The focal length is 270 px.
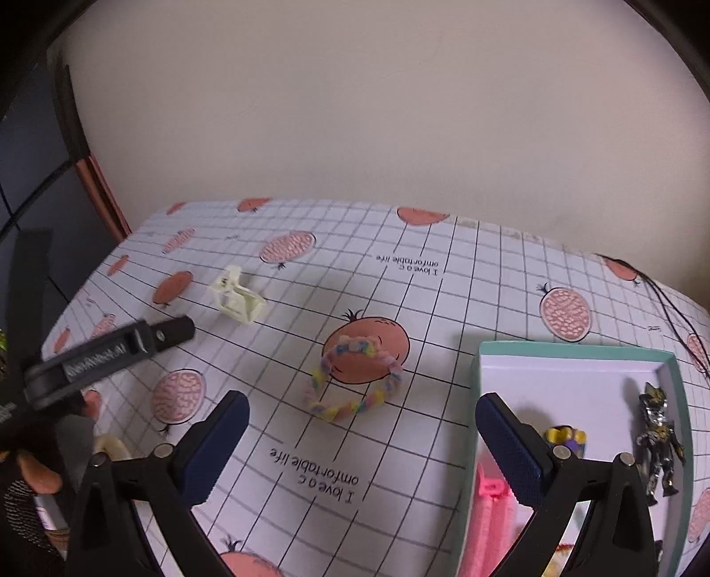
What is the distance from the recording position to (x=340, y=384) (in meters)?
0.20

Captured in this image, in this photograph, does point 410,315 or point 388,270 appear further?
point 388,270

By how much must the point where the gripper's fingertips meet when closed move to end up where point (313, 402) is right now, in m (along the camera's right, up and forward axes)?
(-0.036, -0.030, 0.067)

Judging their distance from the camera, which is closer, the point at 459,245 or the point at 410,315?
the point at 410,315

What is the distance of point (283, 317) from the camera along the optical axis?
25.4 centimetres

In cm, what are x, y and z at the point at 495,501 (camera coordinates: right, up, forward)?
(7.4, -10.2, 10.8)

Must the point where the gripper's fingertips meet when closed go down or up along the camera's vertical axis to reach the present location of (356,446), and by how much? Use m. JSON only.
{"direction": "down", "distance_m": 0.054}

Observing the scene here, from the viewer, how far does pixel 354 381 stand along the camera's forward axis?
0.20 meters

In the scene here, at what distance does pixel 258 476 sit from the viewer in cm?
16.1

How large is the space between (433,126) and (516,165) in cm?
11.9

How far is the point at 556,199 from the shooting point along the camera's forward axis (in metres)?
0.27

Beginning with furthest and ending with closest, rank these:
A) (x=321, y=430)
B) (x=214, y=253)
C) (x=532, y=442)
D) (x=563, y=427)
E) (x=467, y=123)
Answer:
(x=214, y=253), (x=467, y=123), (x=321, y=430), (x=563, y=427), (x=532, y=442)

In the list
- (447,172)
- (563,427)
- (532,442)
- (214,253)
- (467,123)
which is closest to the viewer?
(532,442)

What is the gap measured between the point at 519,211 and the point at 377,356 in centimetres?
28.5

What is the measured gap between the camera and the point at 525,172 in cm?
27.2

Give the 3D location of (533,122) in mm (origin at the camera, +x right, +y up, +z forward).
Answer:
(211, 232, 220)

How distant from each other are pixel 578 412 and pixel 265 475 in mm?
239

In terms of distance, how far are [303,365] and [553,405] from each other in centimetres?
20.2

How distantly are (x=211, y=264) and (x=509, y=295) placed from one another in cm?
36.4

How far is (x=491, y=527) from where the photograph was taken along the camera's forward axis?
0.10 m

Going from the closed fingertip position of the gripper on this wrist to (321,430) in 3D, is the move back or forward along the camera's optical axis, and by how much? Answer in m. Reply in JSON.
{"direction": "forward", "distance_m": 0.052}

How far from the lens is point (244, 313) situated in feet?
0.81

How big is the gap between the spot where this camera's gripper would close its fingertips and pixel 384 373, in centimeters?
7.7

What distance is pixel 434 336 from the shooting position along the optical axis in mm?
219

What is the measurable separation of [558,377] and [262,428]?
0.776ft

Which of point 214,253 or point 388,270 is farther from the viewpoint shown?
point 214,253

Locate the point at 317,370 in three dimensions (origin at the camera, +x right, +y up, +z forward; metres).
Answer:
(-0.034, -0.046, 0.212)
